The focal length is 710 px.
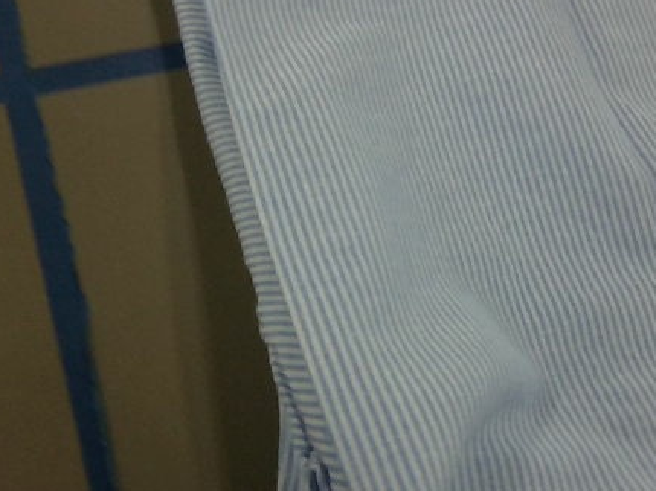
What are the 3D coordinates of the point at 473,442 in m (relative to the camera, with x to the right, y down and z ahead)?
(0.036, 0.049, 0.176)

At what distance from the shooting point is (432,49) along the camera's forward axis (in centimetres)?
23.0

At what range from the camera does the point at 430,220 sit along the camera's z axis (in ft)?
0.683

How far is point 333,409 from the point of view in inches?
6.80

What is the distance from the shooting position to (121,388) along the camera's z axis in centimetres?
20.3

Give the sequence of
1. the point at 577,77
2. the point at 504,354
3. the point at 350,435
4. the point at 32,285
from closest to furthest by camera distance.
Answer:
1. the point at 350,435
2. the point at 504,354
3. the point at 32,285
4. the point at 577,77

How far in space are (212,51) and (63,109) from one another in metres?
0.050

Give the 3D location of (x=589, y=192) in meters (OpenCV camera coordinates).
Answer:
(0.081, -0.016, 0.216)

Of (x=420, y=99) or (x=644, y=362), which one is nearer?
(x=644, y=362)

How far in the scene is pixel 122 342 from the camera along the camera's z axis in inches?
8.14

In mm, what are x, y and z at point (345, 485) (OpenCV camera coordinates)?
(4, 55, 164)

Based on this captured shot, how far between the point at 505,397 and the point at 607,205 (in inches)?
2.85

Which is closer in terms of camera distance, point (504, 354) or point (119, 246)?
point (504, 354)

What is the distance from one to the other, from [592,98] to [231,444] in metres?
0.155

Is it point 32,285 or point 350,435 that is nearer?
point 350,435

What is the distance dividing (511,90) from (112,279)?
0.450 ft

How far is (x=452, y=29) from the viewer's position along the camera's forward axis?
0.233 meters

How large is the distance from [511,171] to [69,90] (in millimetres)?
142

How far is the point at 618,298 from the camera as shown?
0.670ft

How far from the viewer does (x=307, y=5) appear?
0.229 meters

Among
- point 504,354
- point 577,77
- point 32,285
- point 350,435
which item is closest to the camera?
point 350,435

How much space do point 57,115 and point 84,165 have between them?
0.019 metres

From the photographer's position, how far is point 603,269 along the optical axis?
208mm
